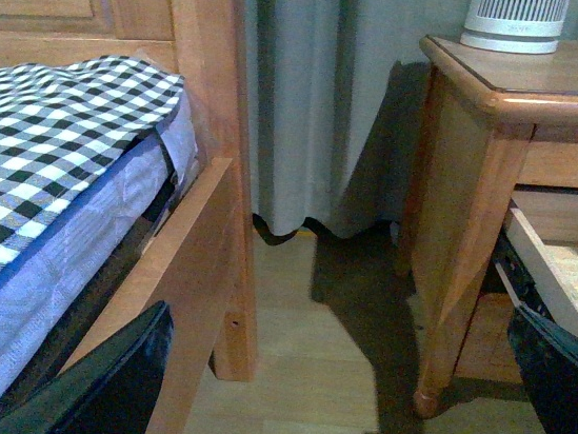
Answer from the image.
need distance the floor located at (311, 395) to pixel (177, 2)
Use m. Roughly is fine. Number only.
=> 0.56
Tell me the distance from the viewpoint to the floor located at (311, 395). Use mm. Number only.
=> 655
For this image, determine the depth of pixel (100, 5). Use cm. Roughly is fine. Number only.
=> 42
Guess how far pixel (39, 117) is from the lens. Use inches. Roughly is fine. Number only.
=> 11
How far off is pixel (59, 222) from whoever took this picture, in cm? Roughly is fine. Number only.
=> 23
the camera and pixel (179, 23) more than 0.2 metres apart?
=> yes
